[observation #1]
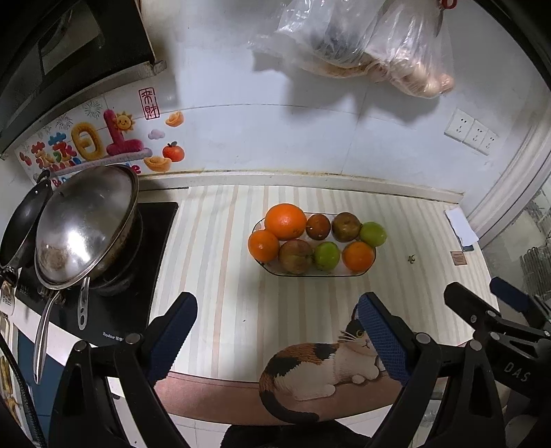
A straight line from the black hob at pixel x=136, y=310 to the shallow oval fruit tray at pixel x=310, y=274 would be 37.8 cm long.
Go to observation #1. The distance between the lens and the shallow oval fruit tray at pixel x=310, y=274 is 42.4 cm.
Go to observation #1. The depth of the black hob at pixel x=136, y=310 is 34.9 cm.
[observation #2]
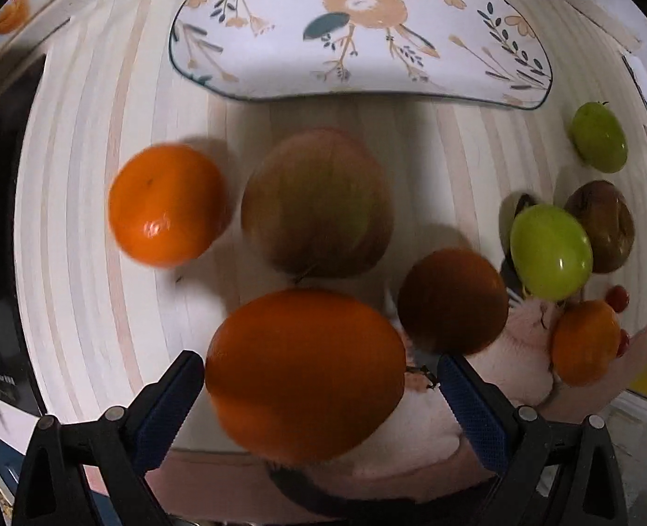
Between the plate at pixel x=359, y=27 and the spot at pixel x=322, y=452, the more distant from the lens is the plate at pixel x=359, y=27.
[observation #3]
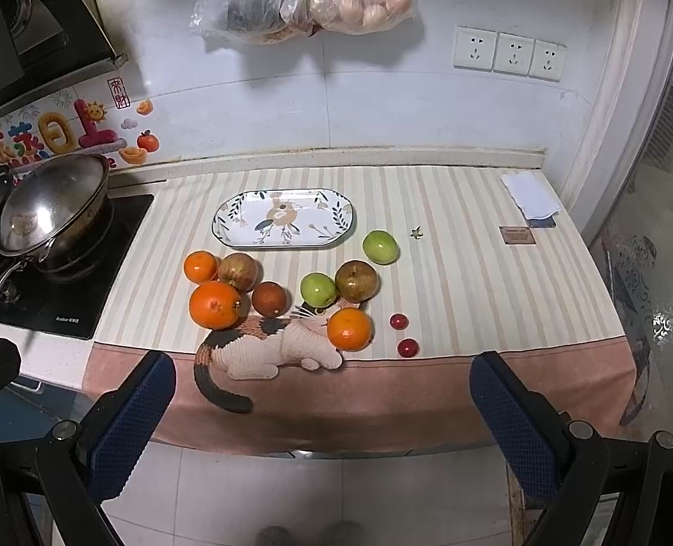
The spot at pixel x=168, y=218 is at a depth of 72.9 cm.
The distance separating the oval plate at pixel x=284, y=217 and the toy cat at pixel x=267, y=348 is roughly 28.0 cm.
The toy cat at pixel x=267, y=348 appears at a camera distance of 53.5 cm.
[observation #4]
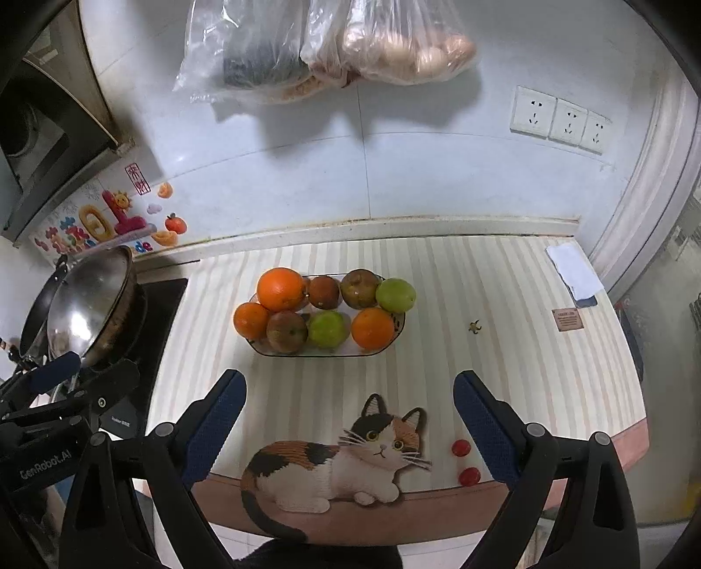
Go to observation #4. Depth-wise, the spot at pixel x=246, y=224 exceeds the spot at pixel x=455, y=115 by 20.5 cm.
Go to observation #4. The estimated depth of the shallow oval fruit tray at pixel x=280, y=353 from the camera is 41.6 cm.
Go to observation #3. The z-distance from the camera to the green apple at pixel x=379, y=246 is 60.2 cm.
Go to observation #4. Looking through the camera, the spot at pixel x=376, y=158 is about 42.8 cm away.
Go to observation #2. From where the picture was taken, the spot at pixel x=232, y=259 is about 16.1 cm away.
